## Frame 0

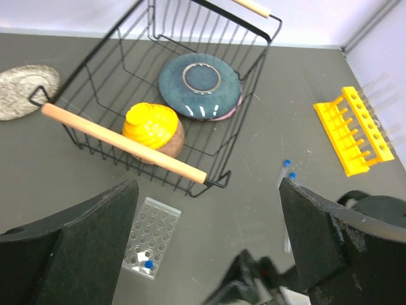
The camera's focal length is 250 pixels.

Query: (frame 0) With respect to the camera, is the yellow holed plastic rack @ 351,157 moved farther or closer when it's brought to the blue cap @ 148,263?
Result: Closer
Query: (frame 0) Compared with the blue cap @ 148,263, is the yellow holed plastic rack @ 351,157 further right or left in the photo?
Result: Right
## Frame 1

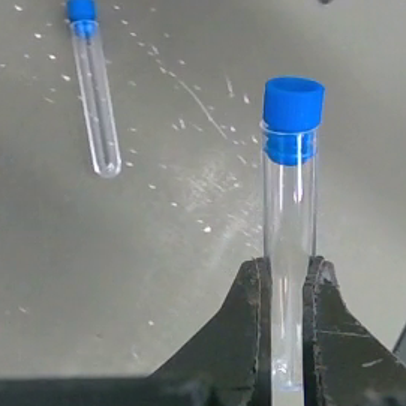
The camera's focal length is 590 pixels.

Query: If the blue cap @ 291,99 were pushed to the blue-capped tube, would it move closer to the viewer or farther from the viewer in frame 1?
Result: Farther
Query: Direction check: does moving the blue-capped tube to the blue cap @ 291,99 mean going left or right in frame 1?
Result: Right
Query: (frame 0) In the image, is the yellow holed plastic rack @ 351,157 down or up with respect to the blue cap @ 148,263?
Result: Up
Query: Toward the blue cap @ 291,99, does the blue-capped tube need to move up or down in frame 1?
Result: Down
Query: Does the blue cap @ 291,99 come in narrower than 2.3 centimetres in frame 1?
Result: Yes
